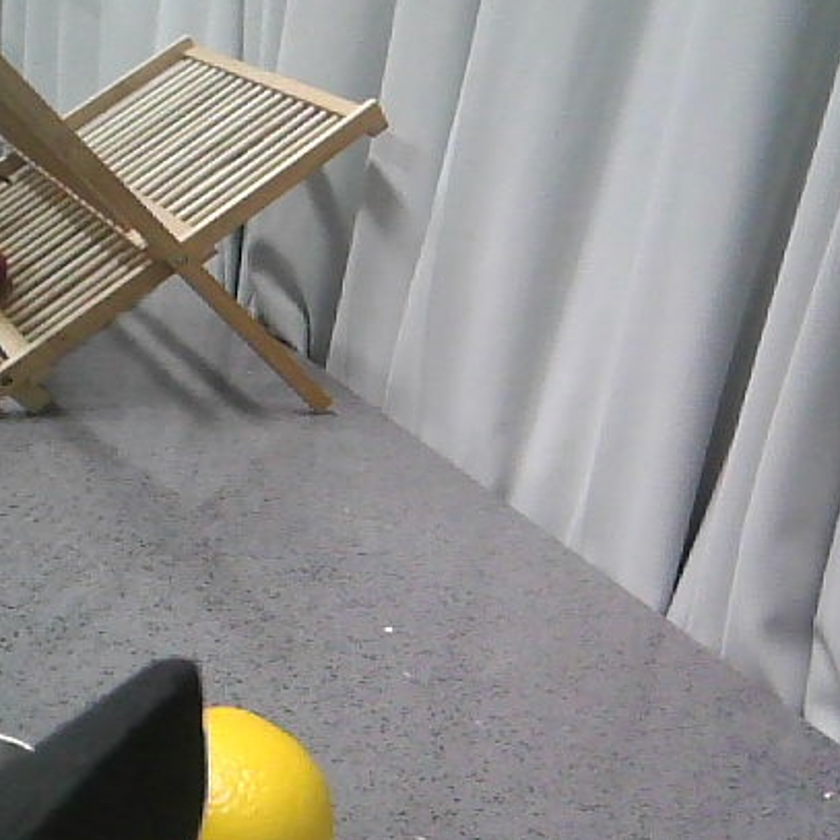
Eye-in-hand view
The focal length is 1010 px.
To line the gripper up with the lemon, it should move 99 millimeters to the left and 167 millimeters down.
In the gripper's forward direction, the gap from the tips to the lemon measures 174 millimeters.
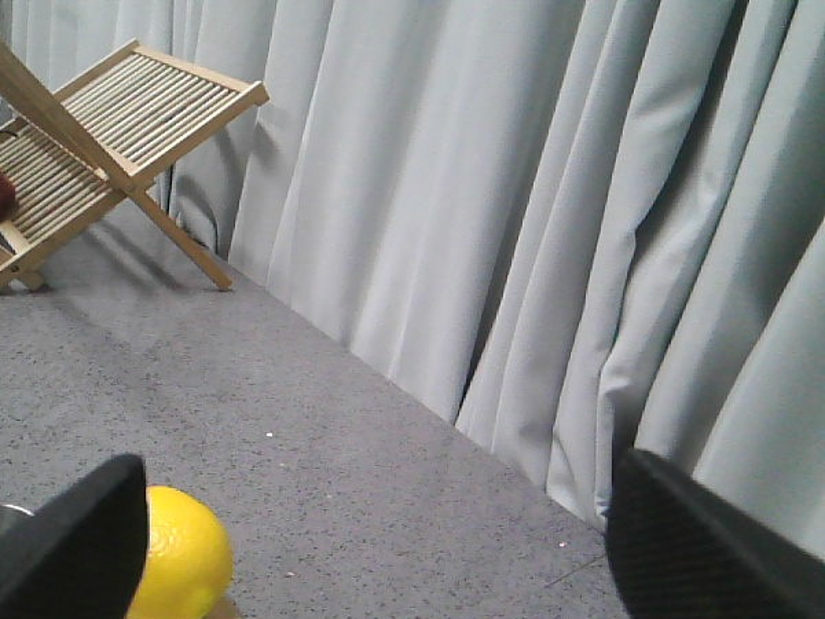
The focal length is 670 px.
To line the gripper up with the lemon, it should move 98 millimeters to the left and 164 millimeters down.
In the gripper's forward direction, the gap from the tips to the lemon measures 173 millimeters.
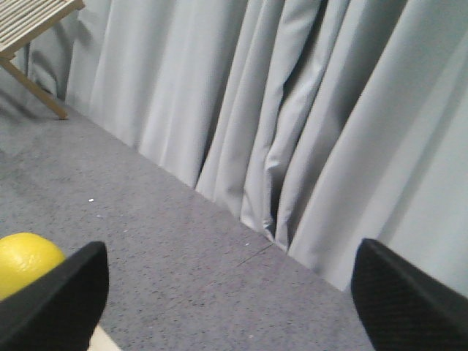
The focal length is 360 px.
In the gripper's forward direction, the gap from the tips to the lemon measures 193 millimeters.
